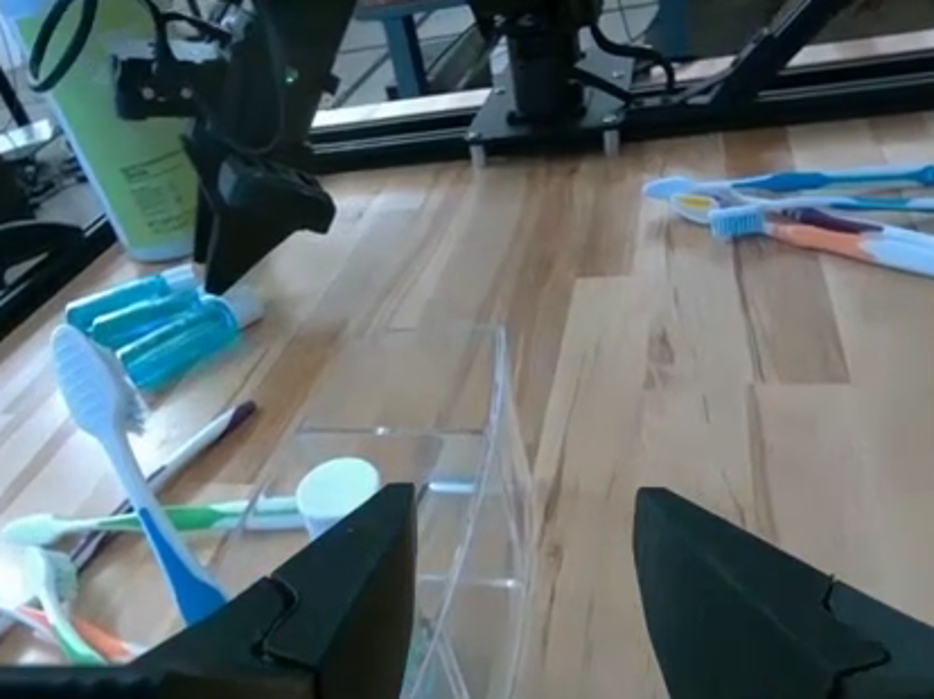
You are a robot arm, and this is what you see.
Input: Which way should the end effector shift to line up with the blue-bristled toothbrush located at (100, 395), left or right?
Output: For the blue-bristled toothbrush located at (100, 395), it's left.
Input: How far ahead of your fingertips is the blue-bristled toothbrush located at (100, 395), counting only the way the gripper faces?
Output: The blue-bristled toothbrush located at (100, 395) is 0.090m ahead.
